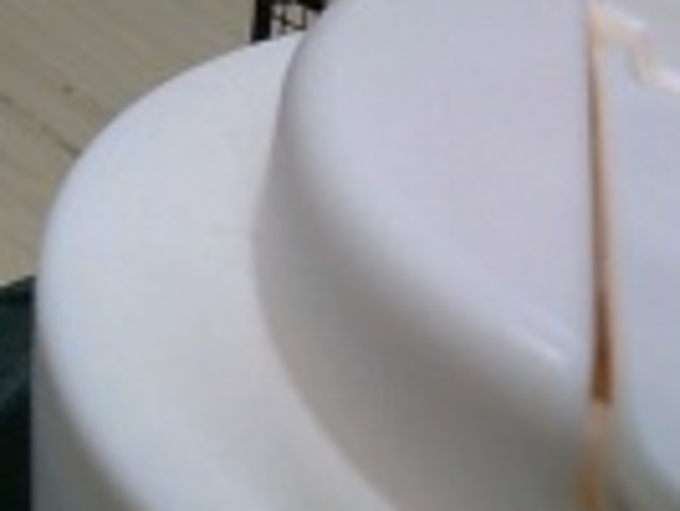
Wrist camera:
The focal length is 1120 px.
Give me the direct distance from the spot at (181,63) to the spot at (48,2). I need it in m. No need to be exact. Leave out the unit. 0.08
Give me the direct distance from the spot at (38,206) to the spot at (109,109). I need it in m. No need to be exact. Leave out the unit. 0.08
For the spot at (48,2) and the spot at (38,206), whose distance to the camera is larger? spot at (48,2)
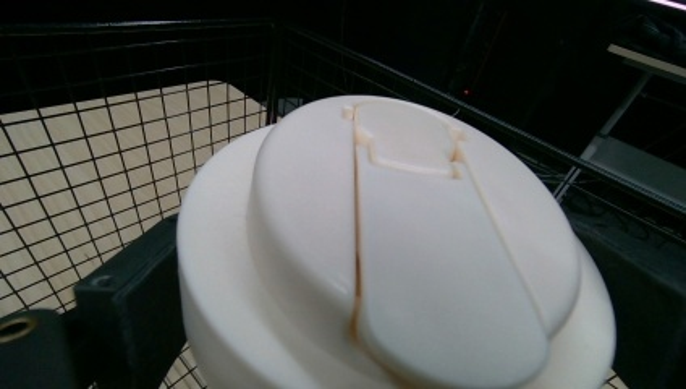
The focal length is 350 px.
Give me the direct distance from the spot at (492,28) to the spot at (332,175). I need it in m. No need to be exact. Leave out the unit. 1.62
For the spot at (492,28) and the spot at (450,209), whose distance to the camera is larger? spot at (492,28)
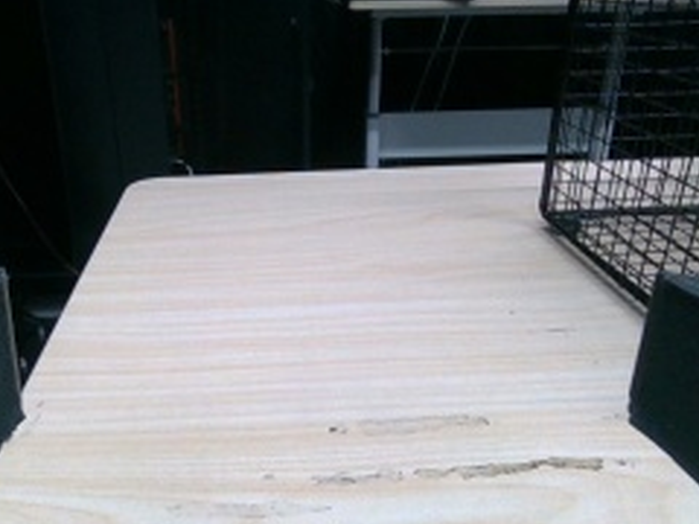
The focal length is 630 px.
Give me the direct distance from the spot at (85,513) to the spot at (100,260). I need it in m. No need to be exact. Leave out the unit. 0.19
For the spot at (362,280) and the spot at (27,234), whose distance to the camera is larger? spot at (27,234)
